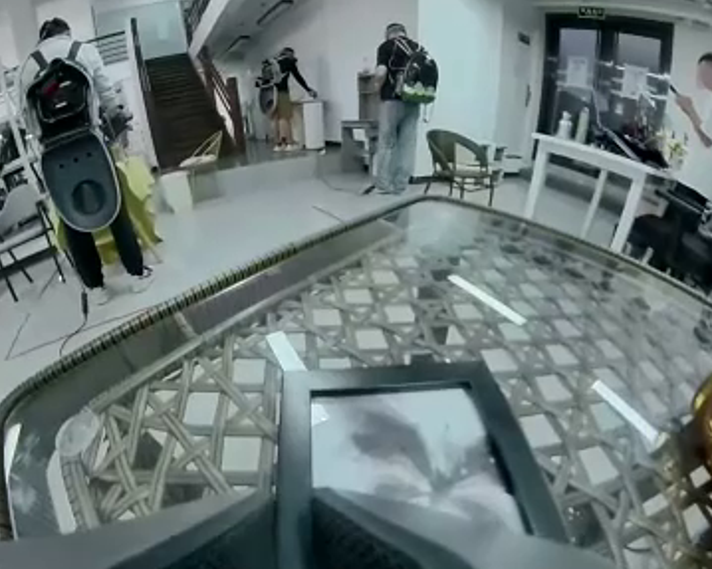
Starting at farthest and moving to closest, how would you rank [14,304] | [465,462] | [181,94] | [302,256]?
[181,94]
[14,304]
[302,256]
[465,462]

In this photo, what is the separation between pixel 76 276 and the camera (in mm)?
1637

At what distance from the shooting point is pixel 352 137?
366.7 centimetres

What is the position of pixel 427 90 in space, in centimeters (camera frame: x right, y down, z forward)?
(66.1, -168.9, 249.6)

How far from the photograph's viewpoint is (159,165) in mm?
4139

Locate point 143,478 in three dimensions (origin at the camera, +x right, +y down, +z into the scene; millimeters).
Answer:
(-104, 96, 105)

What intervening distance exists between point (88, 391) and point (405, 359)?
0.712ft

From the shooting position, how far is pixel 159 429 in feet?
0.430

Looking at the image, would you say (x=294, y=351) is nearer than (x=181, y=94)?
Yes

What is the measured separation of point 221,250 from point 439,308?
6.492 ft

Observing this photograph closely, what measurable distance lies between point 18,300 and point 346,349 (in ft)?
8.928

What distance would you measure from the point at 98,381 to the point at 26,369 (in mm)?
1582

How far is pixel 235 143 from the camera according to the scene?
14.345ft

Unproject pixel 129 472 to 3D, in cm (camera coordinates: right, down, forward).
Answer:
(-11.4, 9.5, 10.5)

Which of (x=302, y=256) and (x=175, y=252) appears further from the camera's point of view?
(x=175, y=252)

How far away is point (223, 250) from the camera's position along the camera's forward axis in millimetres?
1939

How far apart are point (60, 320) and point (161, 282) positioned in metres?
0.661

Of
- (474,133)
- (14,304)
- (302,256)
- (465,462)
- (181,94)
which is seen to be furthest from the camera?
(181,94)

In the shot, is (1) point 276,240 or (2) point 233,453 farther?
(1) point 276,240

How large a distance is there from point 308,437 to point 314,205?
2.806 m

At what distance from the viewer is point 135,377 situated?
15.8cm

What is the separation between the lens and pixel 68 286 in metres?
1.519

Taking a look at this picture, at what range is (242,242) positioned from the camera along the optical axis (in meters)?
2.044
